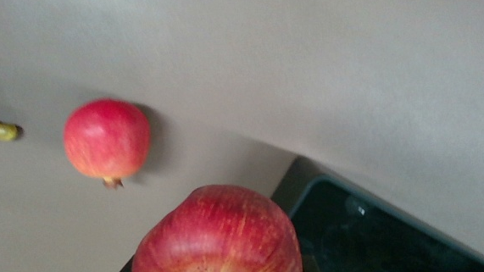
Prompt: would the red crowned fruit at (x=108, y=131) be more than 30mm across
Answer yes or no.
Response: Yes.

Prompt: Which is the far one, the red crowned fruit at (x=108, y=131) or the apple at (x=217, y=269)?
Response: red crowned fruit

